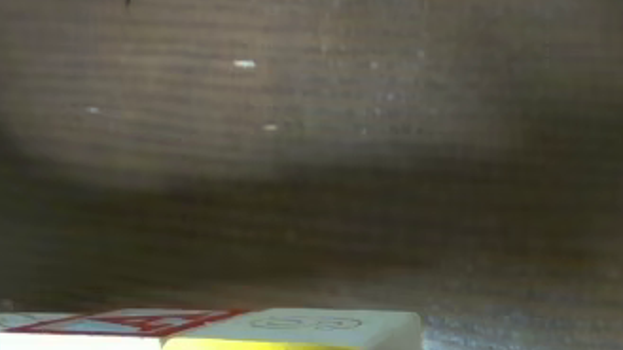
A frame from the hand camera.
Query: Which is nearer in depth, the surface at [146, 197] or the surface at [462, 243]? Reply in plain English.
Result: The closer one is the surface at [462, 243].
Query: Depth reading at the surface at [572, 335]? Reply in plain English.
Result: Roughly 13.2 cm.
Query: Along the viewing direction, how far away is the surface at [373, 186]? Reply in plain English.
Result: It's roughly 14.9 cm from the lens.
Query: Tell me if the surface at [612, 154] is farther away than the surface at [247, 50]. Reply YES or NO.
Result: NO
